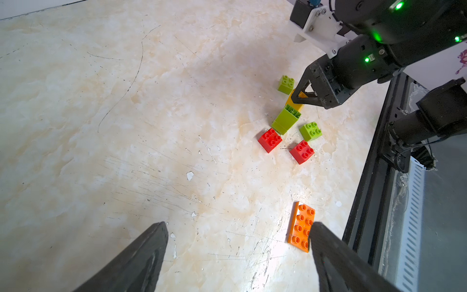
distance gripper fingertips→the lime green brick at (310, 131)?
Around 295 millimeters
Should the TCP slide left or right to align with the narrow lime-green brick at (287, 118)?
Right
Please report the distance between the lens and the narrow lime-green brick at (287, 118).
Around 298 millimeters
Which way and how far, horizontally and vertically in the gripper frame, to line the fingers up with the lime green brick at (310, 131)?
156 millimeters to the right; 49 millimeters down
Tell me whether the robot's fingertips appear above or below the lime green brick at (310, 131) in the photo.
Below
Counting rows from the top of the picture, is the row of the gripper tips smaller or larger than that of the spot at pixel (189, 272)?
Smaller
